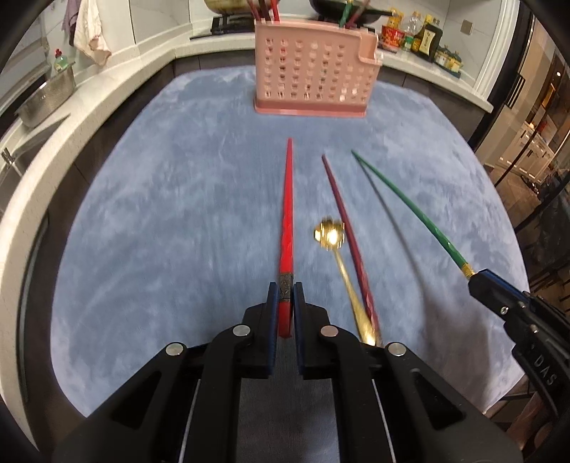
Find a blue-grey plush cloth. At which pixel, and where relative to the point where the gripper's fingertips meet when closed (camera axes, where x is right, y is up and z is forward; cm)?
[149,221], offset (-14.2, 4.5, 6.7)

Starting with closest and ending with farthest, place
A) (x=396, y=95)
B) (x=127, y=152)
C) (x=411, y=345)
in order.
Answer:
(x=411, y=345), (x=127, y=152), (x=396, y=95)

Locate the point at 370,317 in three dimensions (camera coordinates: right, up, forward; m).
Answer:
(0.070, -0.071, 0.162)

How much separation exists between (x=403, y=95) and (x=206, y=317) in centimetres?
59.1

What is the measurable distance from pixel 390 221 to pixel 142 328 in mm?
264

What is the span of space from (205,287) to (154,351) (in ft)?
0.25

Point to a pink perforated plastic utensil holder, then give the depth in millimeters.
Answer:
[314, 71], 240 millimeters

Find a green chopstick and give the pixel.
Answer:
(402, 199)

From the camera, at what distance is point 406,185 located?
243 mm

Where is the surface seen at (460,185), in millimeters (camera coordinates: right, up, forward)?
(276, 72, 259)

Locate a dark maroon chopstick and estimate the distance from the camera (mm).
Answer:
(341,213), 214 mm

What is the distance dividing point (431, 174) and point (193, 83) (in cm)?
47.9

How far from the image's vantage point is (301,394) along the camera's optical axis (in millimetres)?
133

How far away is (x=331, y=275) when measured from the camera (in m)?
0.18

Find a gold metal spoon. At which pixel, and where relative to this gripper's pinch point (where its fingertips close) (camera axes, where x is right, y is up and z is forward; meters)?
[333,233], offset (0.042, 0.032, 0.059)

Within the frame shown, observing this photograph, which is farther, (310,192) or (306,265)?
(310,192)

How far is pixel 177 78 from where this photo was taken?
385mm

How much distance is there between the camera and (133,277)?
167 millimetres

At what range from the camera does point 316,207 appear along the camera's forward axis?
8.52 inches

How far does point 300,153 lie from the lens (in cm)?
25.5

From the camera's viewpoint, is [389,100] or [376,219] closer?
[376,219]

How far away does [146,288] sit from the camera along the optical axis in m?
0.16

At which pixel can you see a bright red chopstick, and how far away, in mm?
[286, 213], 198 mm
